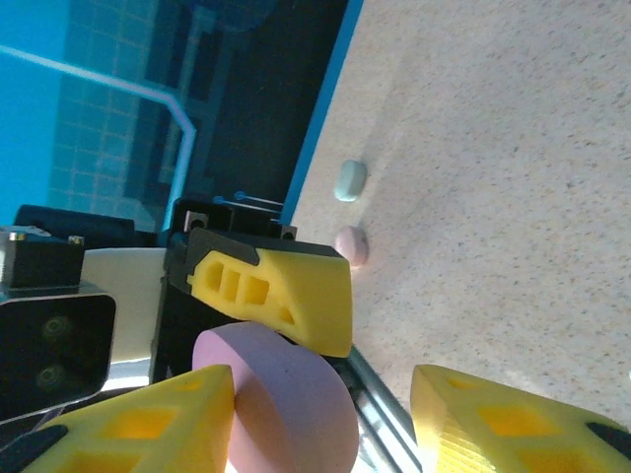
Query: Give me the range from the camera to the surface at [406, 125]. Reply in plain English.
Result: Relative to the camera, the surface at [406, 125] sits at a depth of 49.7 centimeters.
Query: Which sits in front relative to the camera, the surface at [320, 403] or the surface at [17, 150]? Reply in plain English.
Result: Of the surface at [320, 403] and the surface at [17, 150], nearest the camera position is the surface at [320, 403].
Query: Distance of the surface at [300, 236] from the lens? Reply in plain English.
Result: The surface at [300, 236] sits 70.5 centimeters from the camera.
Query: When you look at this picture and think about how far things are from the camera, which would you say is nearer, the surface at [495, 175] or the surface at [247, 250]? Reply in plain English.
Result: Of the surface at [495, 175] and the surface at [247, 250], the lower depth value goes to the surface at [247, 250].
